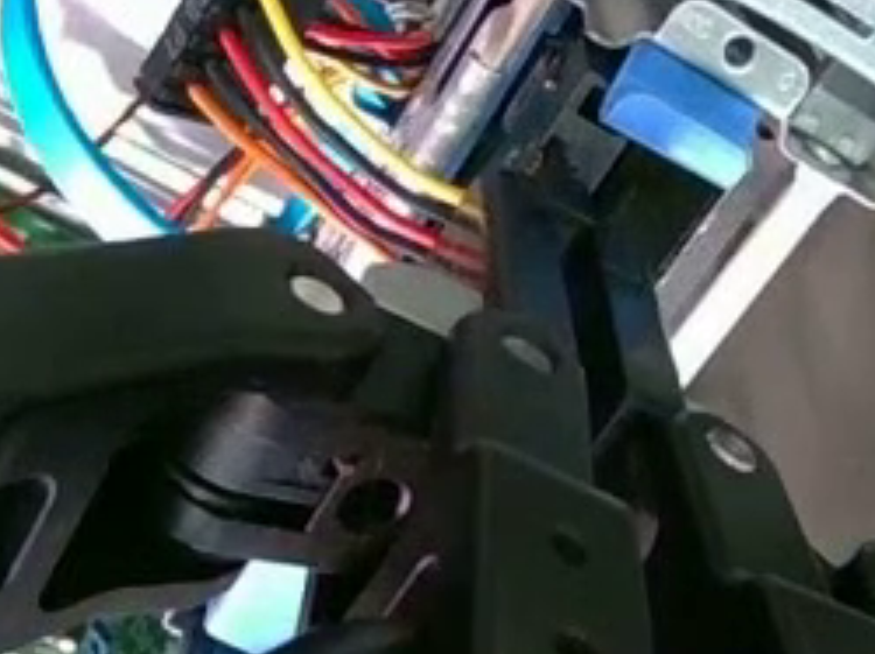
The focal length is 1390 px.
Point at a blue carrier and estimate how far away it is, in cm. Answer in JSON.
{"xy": [687, 106], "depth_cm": 14.9}
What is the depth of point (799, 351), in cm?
28.8
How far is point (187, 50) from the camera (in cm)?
16.1
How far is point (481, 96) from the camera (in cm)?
16.6
